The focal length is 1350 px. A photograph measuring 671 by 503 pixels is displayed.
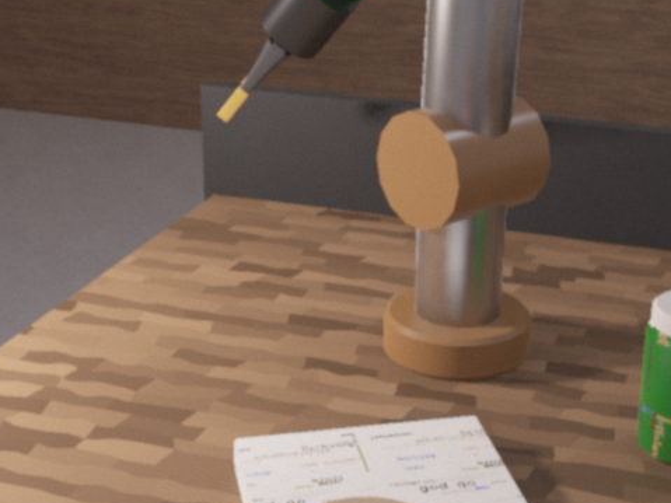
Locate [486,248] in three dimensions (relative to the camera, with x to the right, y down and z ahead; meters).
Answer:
(0.115, -0.002, 1.025)

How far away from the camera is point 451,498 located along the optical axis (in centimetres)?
83.7

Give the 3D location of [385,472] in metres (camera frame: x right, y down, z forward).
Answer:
(0.032, 0.142, 0.866)

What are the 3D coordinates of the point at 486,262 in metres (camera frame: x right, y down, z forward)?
(0.116, 0.009, 1.029)

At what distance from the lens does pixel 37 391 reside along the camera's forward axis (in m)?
1.023

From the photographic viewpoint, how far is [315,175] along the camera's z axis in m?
1.400

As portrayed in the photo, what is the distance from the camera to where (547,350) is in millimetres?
1086

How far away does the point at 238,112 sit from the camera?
1405 millimetres

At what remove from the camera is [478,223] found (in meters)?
1.013

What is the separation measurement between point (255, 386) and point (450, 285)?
0.166m

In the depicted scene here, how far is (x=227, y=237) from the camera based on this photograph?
1327 mm

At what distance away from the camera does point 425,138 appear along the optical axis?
98.6 centimetres

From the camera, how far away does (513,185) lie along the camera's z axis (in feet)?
3.315
